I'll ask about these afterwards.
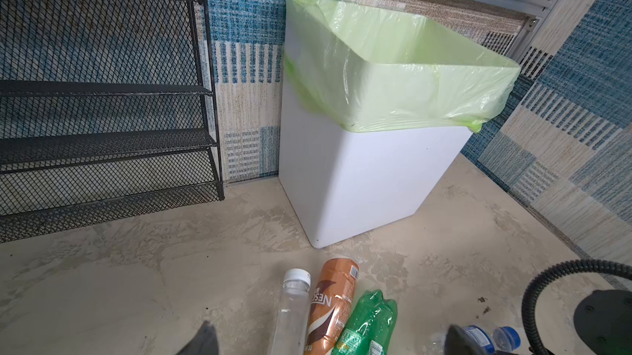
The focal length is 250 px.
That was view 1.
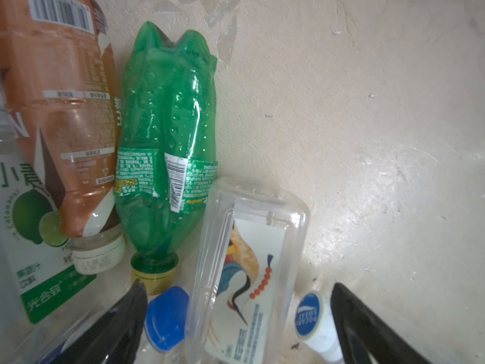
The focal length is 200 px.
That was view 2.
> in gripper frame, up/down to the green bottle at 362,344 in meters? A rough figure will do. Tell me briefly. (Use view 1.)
Jog 0.24 m down.
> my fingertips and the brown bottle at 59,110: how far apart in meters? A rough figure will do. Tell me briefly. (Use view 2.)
Estimated at 0.13 m.
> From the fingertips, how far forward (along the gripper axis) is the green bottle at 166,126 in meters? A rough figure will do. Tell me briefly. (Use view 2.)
Roughly 0.06 m ahead of the tips.
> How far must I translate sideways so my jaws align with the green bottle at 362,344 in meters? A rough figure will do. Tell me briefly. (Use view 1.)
Approximately 0.05 m to the right.
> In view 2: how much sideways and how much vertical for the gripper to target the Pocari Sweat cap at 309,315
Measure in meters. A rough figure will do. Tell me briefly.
Slide 0.05 m to the right and 0.05 m down.
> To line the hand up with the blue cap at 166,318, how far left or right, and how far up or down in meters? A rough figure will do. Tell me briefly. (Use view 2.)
Slide 0.04 m to the left and 0.04 m down.
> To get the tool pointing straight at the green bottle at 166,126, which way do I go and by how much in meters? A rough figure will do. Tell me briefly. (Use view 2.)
0.04 m to the left and 0.06 m up, then it's aligned.
